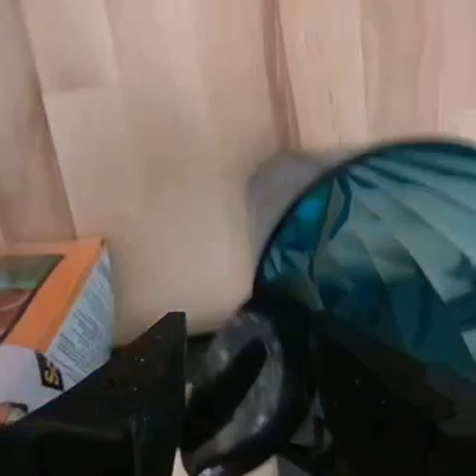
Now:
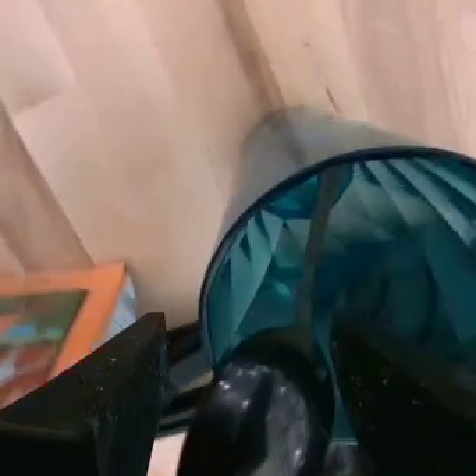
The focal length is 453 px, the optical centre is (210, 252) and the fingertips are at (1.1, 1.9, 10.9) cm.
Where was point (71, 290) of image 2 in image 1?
[47, 254]
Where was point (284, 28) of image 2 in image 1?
[314, 79]
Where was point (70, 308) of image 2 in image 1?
[44, 266]
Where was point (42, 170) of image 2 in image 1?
[58, 153]
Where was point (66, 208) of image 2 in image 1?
[69, 195]
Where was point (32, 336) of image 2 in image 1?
[2, 286]
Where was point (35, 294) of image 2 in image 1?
[10, 256]
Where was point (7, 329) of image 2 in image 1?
out of view
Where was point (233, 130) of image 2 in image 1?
[250, 151]
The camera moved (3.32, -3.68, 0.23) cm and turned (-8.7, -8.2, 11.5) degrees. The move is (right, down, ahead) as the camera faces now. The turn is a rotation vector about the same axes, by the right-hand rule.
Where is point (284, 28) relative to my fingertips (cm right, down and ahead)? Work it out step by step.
Same point in image 1: (314, 79)
Lens distortion: small
Without the rotation = (314, 79) rotated by (8.7, 8.2, -11.5) degrees = (347, -41)
Shift in y = -41 - 28 = -69 px
Pixels from centre = -41 - 252 = -293 px
Depth = (focal length * move down - pixels from centre * move ahead) / shift = (453 * (-3.68) - (-293) * 0.23) / (-69) = (-1667.04 - (-67.39)) / (-69) = -1599.65 / (-69) = 23.2 cm
Right of the camera = (x - centre x) * depth / focal length = (284 - 210) * 23.2 / 453 = 3.8 cm
Down from the camera = (y - centre y) * depth / focal length = (28 - 252) * 23.2 / 453 = -11.5 cm
From the fingertips = (right, down, depth) - fingertips = (3.8, -11.5, 23.2) - (1.1, 1.9, 10.9) = (2.7, -13.4, 12.3) cm
Would the fingertips close on that exact spot? no
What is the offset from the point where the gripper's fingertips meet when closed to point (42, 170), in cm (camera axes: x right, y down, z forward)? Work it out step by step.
Same point in image 1: (58, 153)
Lens distortion: small
Without the rotation = (58, 153) rotated by (8.7, 8.2, -11.5) degrees = (99, 110)
Shift in y = 110 - 170 = -60 px
Pixels from centre = 110 - 252 = -142 px
Depth = (focal length * move down - pixels from centre * move ahead) / shift = (453 * (-3.68) - (-142) * 0.23) / (-60) = (-1667.04 - (-32.66)) / (-60) = -1634.38 / (-60) = 27.2 cm
Right of the camera = (x - centre x) * depth / focal length = (42 - 210) * 27.2 / 453 = -10.1 cm
Down from the camera = (y - centre y) * depth / focal length = (170 - 252) * 27.2 / 453 = -4.9 cm
From the fingertips = (right, down, depth) - fingertips = (-10.1, -4.9, 27.2) - (1.1, 1.9, 10.9) = (-11.2, -6.8, 16.3) cm
Would the fingertips close on that exact spot? no
